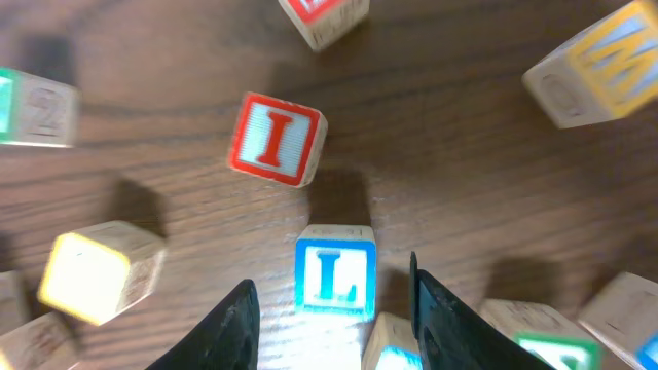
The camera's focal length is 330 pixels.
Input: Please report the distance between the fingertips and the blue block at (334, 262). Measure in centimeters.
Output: 2.9
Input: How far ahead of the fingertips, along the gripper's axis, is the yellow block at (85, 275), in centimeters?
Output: 3.3
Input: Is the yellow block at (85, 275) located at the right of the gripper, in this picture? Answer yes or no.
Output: No.
